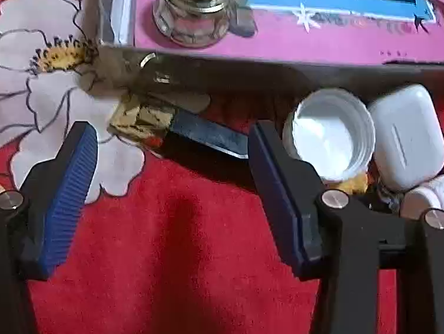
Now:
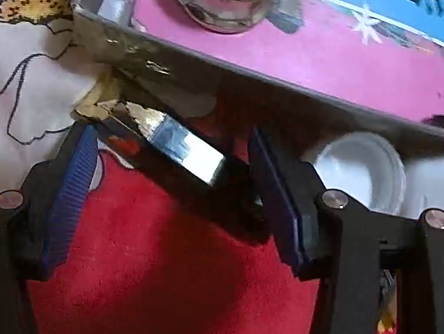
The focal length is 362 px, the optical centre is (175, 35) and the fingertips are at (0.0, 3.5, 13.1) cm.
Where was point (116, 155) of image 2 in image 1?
[149, 150]
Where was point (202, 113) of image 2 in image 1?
[202, 108]
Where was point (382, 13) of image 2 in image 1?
[316, 7]
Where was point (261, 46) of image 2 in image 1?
[230, 50]
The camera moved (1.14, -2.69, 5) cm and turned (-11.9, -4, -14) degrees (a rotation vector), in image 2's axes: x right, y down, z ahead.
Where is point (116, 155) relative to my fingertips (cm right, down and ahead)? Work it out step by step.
In image 1: (149, 150)
Lens distortion: small
Corrected for the turn = (149, 150) rotated by (11.9, 4, 14) degrees = (158, 66)
Disparity in y = 66 − 155 = -89 px
Pixels from centre = 66 − 35 = 31 px
Depth = (focal length × move down − pixels from centre × move ahead) / disparity = (362 × (-2.69) − 31 × 5) / (-89) = (-973.78 − 155) / (-89) = -1128.78 / (-89) = 12.7 cm
Right of the camera ≈ -2.2 cm
Down from the camera ≈ 4.4 cm
Offset = (right, down, depth) − fingertips = (-2.2, 4.4, 12.7) − (0.0, 3.5, 13.1) = (-2.2, 0.9, -0.4) cm
Between the fingers? maybe
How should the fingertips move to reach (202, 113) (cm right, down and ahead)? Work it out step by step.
In image 1: (202, 108)
Lens distortion: small
Corrected for the turn = (202, 108) rotated by (11.9, 4, 14) degrees = (217, 40)
Disparity in y = 40 − 113 = -73 px
Pixels from centre = 40 − 35 = 5 px
Depth = (focal length × move down − pixels from centre × move ahead) / disparity = (362 × (-2.69) − 5 × 5) / (-73) = (-973.78 − 25) / (-73) = -998.78 / (-73) = 13.7 cm
Right of the camera = (x − centre x) × depth / focal length = (202 − 175) × 13.7 / 362 = 1.0 cm
Down from the camera = (y − centre y) × depth / focal length = (113 − 35) × 13.7 / 362 = 3.0 cm
Offset = (right, down, depth) − fingertips = (1.0, 3.0, 13.7) − (0.0, 3.5, 13.1) = (1.0, -0.5, 0.6) cm
Between the fingers? maybe
